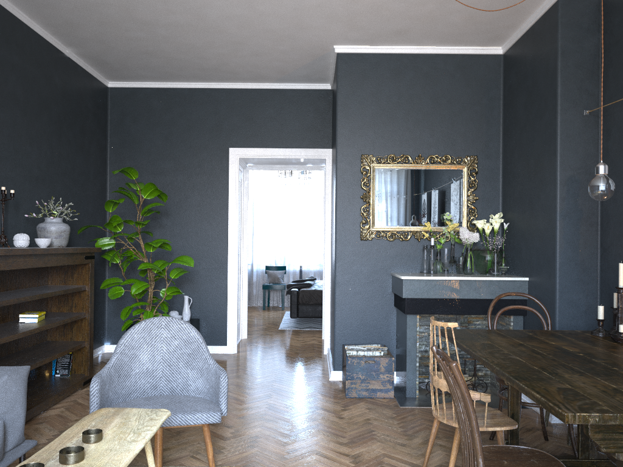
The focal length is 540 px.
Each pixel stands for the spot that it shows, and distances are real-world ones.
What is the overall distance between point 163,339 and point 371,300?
237 cm

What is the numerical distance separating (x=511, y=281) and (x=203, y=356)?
2582mm

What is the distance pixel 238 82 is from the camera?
5.96 m

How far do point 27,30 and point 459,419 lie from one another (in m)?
4.32

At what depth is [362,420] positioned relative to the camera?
3.73 metres

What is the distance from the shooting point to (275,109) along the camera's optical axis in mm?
6006

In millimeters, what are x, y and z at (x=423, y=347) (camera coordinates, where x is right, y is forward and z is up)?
(1000, 4808, -940)

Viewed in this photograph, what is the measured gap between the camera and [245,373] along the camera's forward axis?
5066 mm

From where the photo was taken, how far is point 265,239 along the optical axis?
1052 centimetres

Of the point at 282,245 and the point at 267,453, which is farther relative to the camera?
the point at 282,245

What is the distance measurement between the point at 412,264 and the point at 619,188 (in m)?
1.82

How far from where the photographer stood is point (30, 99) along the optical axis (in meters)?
4.38

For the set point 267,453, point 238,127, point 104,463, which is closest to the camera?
point 104,463

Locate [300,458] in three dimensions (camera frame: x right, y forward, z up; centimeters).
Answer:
(-6, 306, -123)

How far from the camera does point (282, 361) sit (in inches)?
220

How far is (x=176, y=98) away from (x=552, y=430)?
486 cm

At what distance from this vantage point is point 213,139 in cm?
601

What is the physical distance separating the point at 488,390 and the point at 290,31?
11.3 feet

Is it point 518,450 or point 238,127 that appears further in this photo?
point 238,127

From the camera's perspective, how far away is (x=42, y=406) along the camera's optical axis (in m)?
3.77

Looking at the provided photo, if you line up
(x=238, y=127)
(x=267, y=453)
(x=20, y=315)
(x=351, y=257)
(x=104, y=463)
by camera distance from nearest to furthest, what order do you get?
(x=104, y=463)
(x=267, y=453)
(x=20, y=315)
(x=351, y=257)
(x=238, y=127)

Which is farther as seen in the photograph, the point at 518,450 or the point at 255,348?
the point at 255,348

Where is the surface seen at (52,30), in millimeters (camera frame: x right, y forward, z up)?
(-2187, 4546, 1788)
